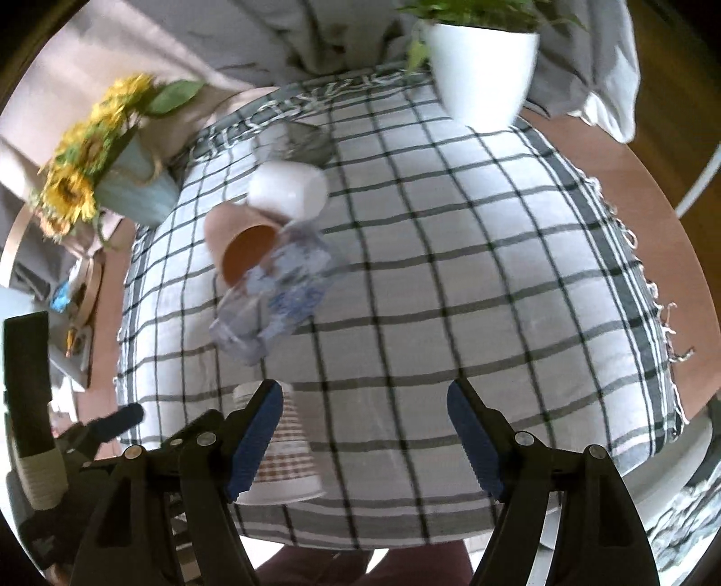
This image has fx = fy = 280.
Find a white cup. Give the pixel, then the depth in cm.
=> (290, 189), 24.4 centimetres
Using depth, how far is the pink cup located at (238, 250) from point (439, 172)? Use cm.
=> 22.6 centimetres
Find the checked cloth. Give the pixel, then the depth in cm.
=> (473, 270), 23.3 centimetres
